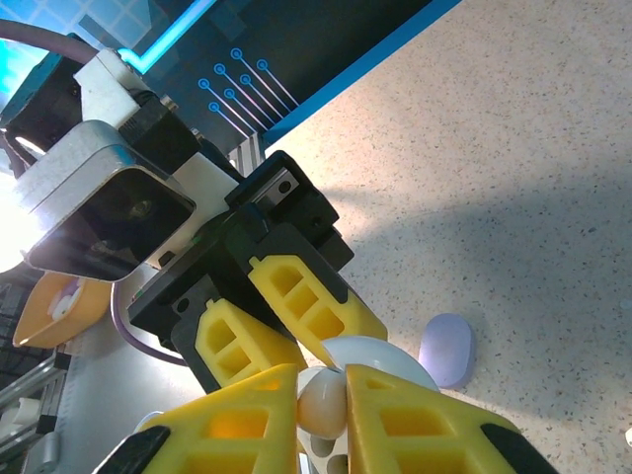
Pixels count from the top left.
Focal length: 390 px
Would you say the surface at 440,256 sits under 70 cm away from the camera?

Yes.

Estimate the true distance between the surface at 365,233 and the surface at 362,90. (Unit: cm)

roughly 25.3 cm

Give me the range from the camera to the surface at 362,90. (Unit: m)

Approximately 0.576 m.

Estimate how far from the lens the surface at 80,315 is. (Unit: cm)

About 69.5 cm.

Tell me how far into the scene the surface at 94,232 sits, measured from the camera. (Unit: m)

About 0.111 m from the camera.

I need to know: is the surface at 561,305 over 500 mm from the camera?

No.

